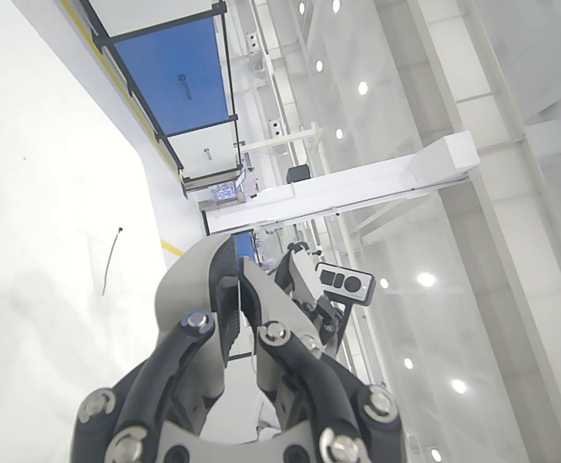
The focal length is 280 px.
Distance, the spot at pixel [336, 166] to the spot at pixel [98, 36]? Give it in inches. Around 156.9 inches.
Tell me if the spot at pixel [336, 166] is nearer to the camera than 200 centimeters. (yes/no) No
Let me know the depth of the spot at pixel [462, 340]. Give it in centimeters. About 354.3 centimeters from the camera.
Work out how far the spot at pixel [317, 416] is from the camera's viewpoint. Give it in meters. It's 0.066 meters away.
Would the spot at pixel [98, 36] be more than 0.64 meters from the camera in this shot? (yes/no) Yes
